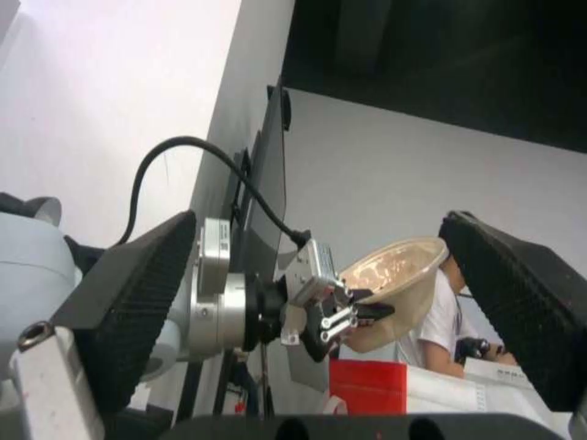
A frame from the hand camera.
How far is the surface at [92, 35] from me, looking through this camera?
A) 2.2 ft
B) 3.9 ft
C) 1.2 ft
B) 3.9 ft
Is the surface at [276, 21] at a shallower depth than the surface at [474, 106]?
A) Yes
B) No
A) Yes
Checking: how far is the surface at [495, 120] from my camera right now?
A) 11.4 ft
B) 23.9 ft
A) 11.4 ft
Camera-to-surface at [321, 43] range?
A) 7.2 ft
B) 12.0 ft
B) 12.0 ft
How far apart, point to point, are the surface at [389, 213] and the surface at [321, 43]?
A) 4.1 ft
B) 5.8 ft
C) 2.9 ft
B) 5.8 ft
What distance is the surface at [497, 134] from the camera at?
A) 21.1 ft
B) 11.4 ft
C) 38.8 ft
B) 11.4 ft
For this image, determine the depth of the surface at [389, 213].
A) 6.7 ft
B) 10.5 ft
B) 10.5 ft
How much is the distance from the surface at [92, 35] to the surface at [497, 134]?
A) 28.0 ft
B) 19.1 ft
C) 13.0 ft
C) 13.0 ft
